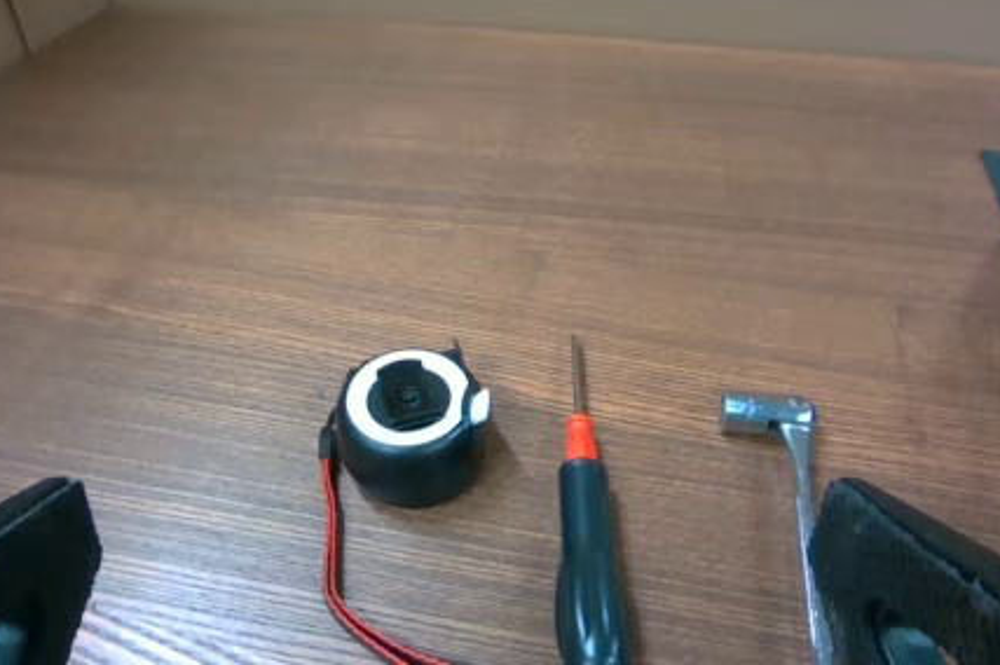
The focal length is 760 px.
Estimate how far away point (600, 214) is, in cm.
41.3
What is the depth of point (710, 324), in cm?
34.2
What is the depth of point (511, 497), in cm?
27.6
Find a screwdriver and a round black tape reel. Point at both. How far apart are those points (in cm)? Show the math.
Screwdriver: pixel (591, 621), depth ≈ 22.0 cm
Round black tape reel: pixel (415, 403), depth ≈ 27.0 cm
Offset in the image plane ≈ 7.6 cm
Depth offset = 27.0 - 22.0 = 5.0 cm
Distance = √(offset in the image plane² + depth offset²) = √(7.6² + 5.0²) = 9.1 cm
